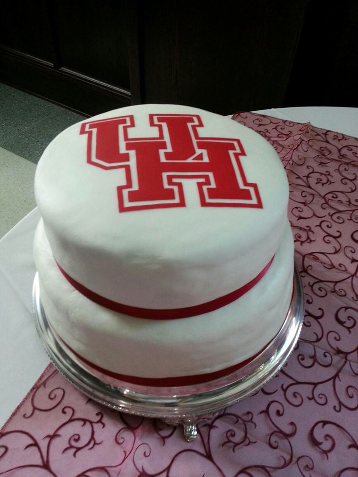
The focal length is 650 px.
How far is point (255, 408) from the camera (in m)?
0.857
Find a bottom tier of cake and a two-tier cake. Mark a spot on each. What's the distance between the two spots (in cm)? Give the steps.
Bottom tier of cake: pixel (167, 336), depth ≈ 73.0 cm
Two-tier cake: pixel (163, 242), depth ≈ 68.1 cm
Difference in the image plane ≈ 10.5 cm
Depth difference = 73.0 − 68.1 = 4.9 cm
Straight-line distance = √(difference in the image plane² + depth difference²) = √(10.5² + 4.9²) = 11.6 cm
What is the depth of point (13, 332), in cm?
91.7
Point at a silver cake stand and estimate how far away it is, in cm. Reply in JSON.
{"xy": [181, 396], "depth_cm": 80.4}
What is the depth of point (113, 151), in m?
0.766
